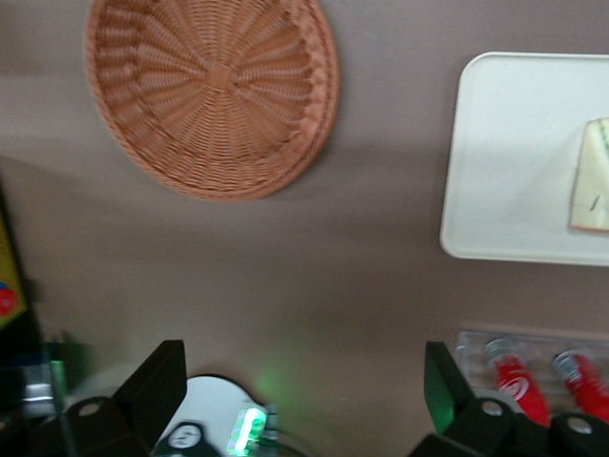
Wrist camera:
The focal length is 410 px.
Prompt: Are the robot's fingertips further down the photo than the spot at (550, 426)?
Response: No.

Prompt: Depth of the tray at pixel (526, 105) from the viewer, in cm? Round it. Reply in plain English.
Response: 49 centimeters or so.

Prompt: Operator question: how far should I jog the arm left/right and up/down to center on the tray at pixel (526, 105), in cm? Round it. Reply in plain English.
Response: The offset is 24 centimeters right and 13 centimeters up.

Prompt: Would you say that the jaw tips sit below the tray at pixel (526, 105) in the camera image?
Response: Yes.

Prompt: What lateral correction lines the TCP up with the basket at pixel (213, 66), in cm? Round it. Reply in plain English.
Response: Roughly 14 centimeters left for the basket.

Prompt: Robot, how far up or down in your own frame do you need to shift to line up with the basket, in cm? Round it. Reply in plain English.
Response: 18 centimeters up in the wrist view.

